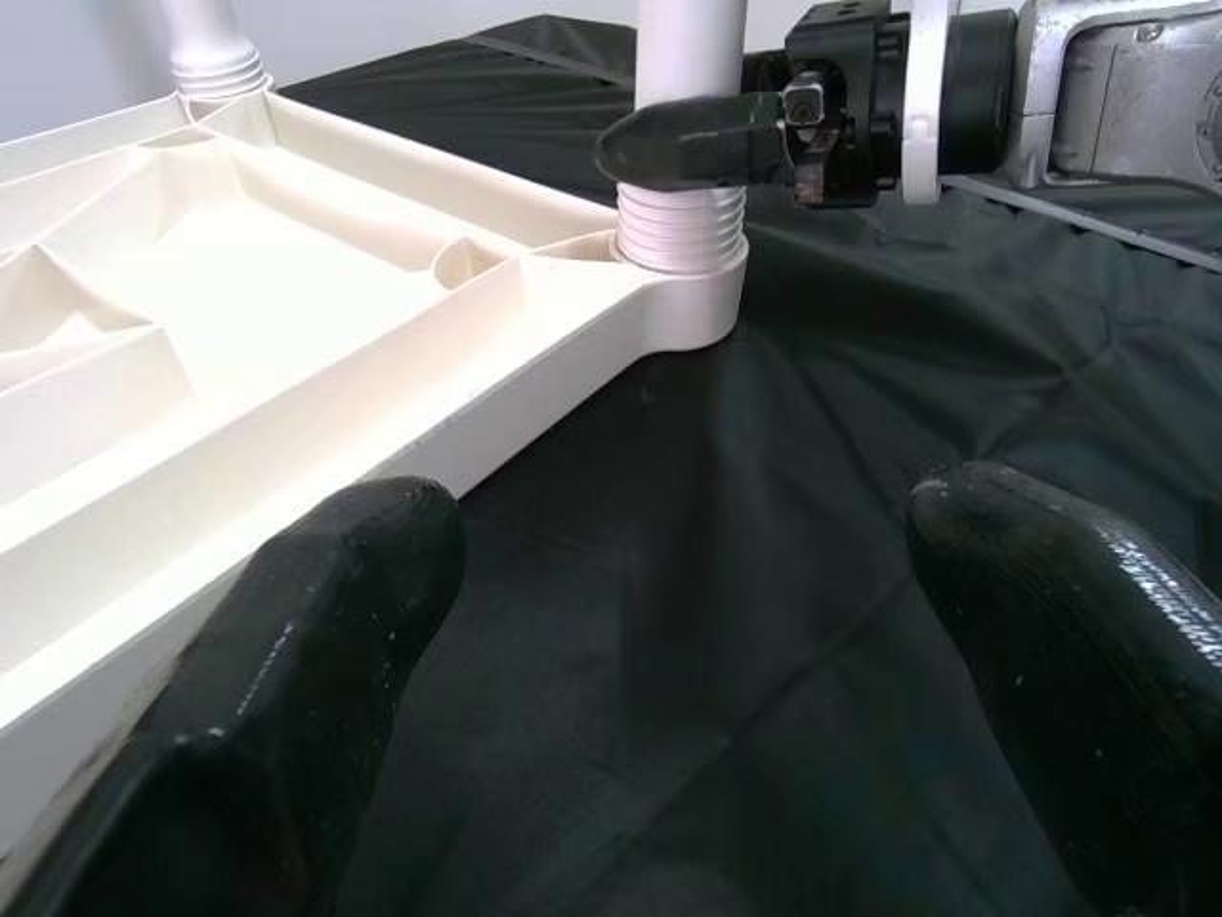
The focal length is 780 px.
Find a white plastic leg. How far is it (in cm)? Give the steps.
Position in the image: (214, 58)
Edges: (171, 53), (248, 40)
Size in the image = sqrt((248 - 171)^2 + (53 - 40)^2) = 78 px
Physical size: about 4.1 cm
Depth = focal length * physical size / size in the image = 780 * 4.1 / 78 = 41.0 cm
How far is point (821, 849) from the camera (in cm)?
15.7
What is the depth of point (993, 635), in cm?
8.0
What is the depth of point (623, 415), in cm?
26.4
